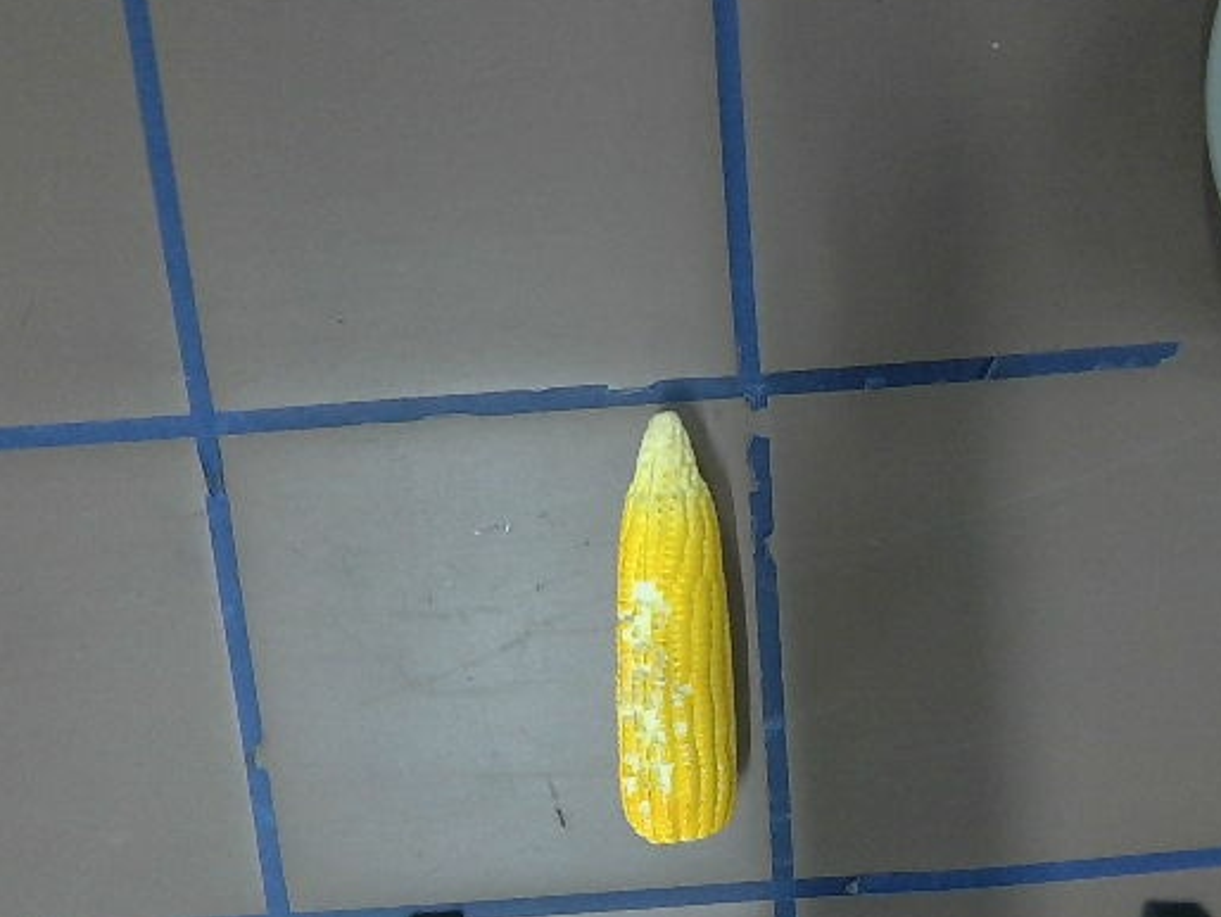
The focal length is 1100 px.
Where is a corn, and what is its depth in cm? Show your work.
Pixel: (673, 682)
Edge pixels: (665, 412), (680, 839)
Size in the image = sqrt((680 - 665)^2 + (839 - 412)^2) = 427 px
Real size: about 18.6 cm
Distance = focal length * real size / size in the image = 1100 * 18.6 / 427 = 47.9 cm
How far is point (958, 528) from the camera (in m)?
0.494
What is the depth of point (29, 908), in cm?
52.9
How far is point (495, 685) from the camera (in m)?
0.509
